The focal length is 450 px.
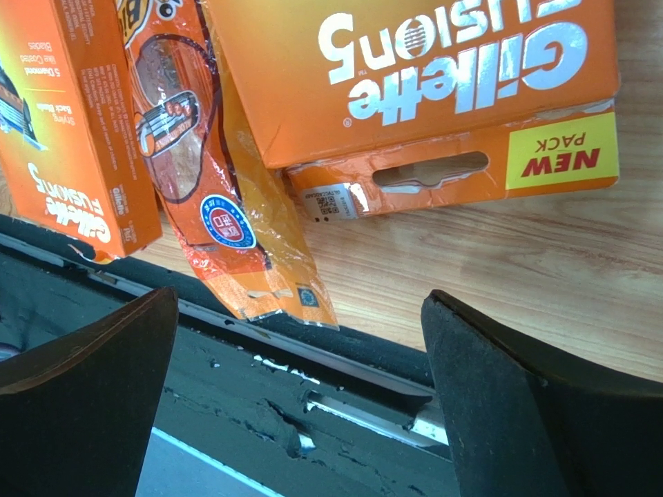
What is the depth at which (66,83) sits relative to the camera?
165 millimetres

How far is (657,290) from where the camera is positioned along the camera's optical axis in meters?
0.140

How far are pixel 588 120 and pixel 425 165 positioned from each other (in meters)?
0.042

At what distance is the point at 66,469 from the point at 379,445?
0.178 meters

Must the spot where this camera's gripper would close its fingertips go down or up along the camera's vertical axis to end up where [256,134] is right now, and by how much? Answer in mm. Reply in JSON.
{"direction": "up", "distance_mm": 55}

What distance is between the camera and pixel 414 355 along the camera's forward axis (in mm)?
202

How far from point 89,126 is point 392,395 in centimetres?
18.1

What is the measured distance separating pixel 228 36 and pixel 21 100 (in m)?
0.119

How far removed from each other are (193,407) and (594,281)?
24.6 cm

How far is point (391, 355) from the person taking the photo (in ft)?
0.683

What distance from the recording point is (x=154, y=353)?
12.4 cm

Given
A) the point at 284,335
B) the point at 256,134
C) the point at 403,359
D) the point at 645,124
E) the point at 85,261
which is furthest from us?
the point at 85,261

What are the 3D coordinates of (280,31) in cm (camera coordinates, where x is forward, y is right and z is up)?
(12.8, -1.5, 6.3)

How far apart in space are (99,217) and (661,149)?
21.0 centimetres

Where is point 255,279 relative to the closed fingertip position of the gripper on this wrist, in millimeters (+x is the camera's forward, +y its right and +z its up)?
(26, -19, 4)

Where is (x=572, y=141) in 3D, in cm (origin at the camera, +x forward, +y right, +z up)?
(11.8, 6.1, 2.7)

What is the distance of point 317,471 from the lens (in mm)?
259

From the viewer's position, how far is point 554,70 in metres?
0.104

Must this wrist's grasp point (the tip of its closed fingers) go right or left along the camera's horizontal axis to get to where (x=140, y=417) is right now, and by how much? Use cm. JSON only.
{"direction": "left", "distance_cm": 3.9}

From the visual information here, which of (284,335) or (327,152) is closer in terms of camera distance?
(327,152)

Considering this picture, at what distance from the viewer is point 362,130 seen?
13.1 cm

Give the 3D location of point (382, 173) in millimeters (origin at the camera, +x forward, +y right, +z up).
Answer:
(145, 16, 24)

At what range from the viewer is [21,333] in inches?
14.56

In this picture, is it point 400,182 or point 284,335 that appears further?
point 284,335

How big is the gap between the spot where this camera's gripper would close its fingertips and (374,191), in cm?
4.4

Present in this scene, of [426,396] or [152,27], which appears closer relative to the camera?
[152,27]

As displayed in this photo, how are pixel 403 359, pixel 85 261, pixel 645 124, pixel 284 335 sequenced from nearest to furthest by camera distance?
pixel 645 124 < pixel 403 359 < pixel 284 335 < pixel 85 261
